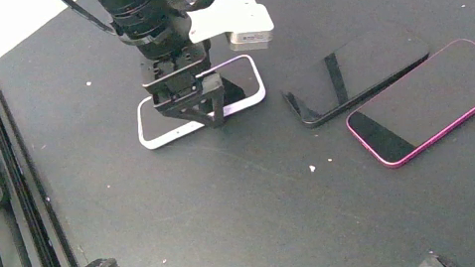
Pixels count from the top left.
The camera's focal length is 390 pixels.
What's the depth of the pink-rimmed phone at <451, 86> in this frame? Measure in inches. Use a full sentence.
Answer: Seen from the camera, the pink-rimmed phone at <451, 86> lies at a depth of 13.9 inches.
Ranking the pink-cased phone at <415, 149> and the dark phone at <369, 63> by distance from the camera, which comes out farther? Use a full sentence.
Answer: Of the pink-cased phone at <415, 149> and the dark phone at <369, 63>, the more distant from the viewpoint is the dark phone.
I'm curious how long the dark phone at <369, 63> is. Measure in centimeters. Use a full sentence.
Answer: The actual length of the dark phone at <369, 63> is close to 14.6 centimeters.
